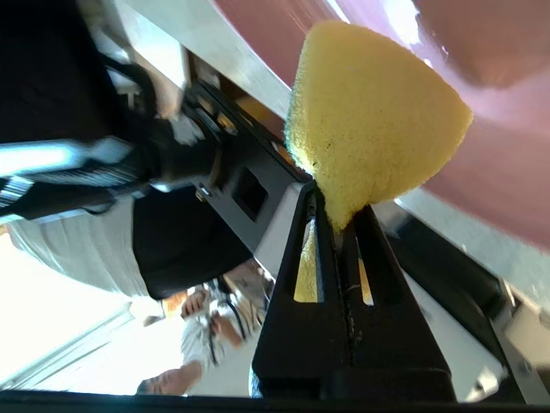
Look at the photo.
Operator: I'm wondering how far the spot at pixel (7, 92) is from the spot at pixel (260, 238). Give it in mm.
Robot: ~377 mm
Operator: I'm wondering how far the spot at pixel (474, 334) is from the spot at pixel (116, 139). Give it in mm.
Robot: ~353 mm
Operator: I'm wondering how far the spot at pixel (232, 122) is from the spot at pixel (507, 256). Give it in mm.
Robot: ~346 mm
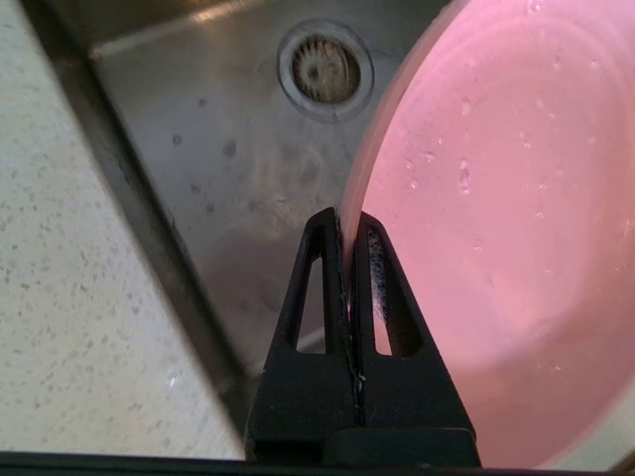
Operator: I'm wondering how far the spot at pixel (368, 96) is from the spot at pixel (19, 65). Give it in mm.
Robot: ~370 mm
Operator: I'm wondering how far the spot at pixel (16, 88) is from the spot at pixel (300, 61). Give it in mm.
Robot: ~324 mm
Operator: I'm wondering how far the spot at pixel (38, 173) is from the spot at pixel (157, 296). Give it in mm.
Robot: ~86 mm
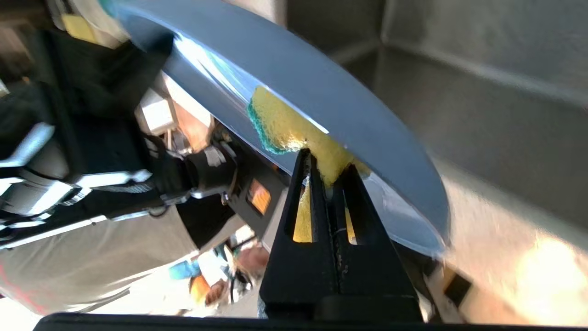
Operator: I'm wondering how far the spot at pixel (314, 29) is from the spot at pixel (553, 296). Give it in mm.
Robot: ~365 mm
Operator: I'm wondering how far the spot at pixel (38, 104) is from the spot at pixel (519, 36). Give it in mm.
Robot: ~456 mm
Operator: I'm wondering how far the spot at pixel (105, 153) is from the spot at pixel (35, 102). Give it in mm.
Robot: ~52 mm
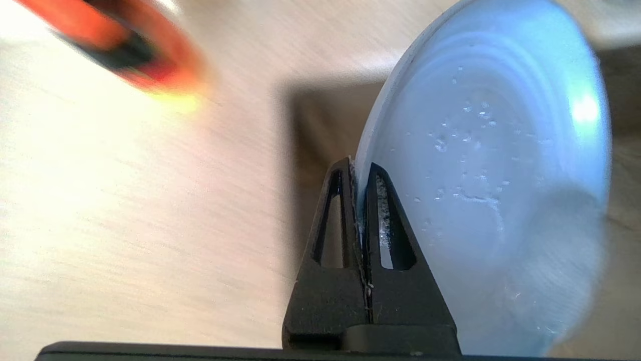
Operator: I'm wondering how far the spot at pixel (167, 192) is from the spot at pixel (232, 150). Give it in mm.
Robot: ~55 mm
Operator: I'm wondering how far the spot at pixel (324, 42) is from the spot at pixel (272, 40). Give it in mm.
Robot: ~41 mm
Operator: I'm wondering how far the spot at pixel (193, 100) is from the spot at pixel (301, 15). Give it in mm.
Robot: ~105 mm
